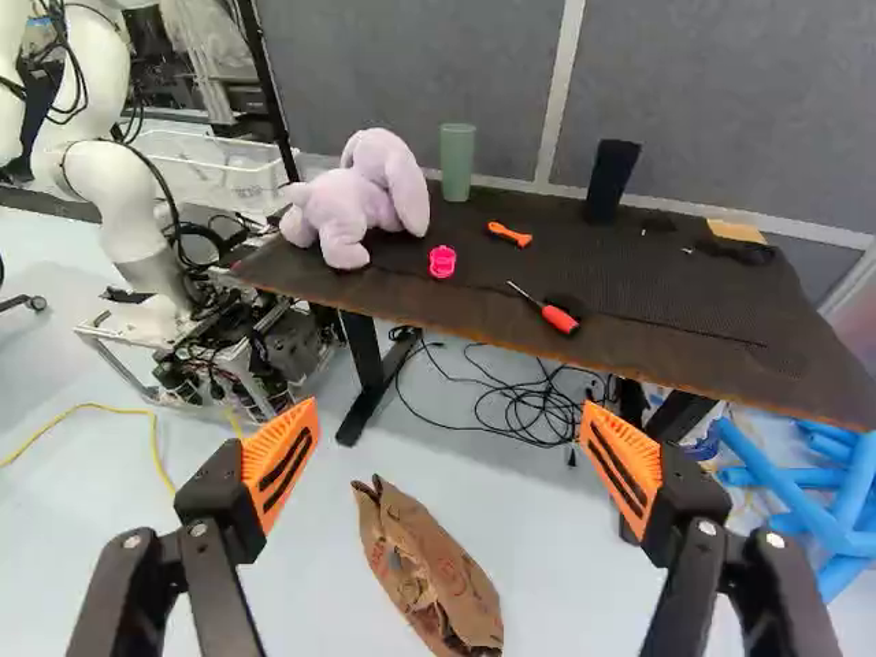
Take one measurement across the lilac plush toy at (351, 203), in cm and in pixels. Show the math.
Actual span ≈ 29.2 cm
Opposite edges: (285, 237), (419, 169)
Apparent span = √((419 - 285)² + (237 - 169)²) = 150 px
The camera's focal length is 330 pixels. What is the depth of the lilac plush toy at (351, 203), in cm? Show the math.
Distance = focal length · actual span / apparent span = 330 · 29.2 / 150 = 64.2 cm
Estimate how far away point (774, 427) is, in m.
1.103
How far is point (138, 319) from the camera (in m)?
0.751
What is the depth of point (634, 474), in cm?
12.8
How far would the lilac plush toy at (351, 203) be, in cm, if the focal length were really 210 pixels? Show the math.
Distance = focal length · actual span / apparent span = 210 · 29.2 / 150 = 40.9 cm
